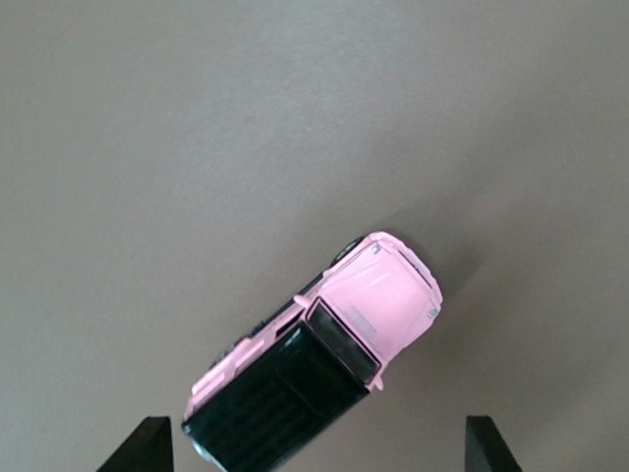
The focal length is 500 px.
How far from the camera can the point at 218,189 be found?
246 millimetres

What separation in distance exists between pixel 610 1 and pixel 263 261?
0.204 meters

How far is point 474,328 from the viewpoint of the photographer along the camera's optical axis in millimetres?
246

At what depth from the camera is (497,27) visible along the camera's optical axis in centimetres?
22.5

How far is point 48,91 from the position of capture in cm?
24.5

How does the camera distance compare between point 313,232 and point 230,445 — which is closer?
point 230,445

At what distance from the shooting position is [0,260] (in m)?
0.259

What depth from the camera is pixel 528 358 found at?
0.246m

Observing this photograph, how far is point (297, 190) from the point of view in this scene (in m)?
0.243

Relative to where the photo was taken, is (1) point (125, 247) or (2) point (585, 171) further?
(1) point (125, 247)

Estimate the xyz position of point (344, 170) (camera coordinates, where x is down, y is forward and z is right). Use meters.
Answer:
(-0.032, 0.240, 0.015)

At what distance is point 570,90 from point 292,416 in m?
0.195

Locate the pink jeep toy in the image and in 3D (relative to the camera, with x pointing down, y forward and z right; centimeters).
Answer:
(377, 300), at (2.9, 22.1, 2.8)

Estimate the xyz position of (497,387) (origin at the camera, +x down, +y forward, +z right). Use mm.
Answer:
(78, 249, 94)

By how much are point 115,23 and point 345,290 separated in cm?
16.3

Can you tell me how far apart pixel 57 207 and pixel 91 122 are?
0.149ft

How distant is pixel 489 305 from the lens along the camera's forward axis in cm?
24.4

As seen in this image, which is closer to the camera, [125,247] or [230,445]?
[230,445]
